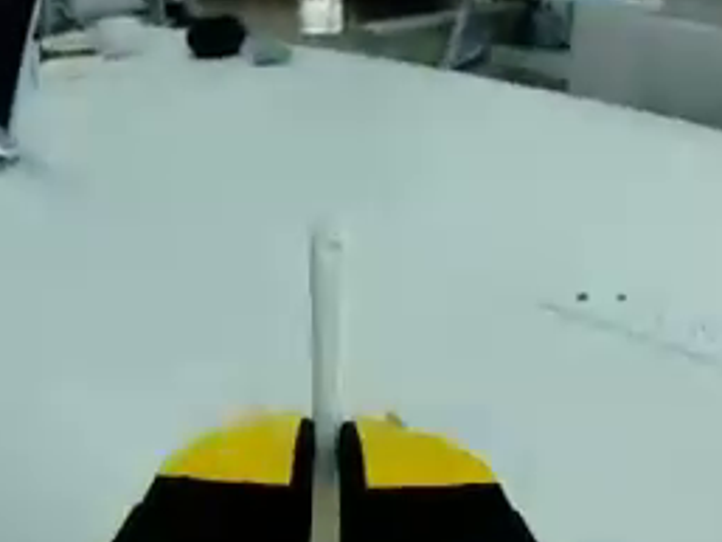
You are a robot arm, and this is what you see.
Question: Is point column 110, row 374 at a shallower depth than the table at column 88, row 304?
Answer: yes

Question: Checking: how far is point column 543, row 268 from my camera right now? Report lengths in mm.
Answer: 484 mm

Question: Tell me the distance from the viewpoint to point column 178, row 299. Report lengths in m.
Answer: 0.438 m

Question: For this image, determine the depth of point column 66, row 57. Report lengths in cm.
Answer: 120.7 cm

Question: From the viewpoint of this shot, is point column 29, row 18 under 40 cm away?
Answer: no

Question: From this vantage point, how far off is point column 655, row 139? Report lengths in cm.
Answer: 76.5 cm

